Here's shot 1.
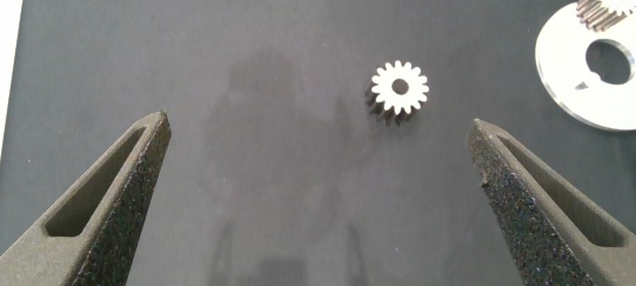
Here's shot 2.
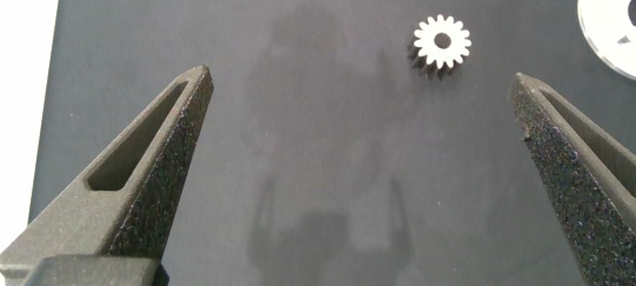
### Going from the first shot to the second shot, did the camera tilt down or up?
down

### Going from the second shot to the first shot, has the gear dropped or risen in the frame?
dropped

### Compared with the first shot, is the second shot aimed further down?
yes

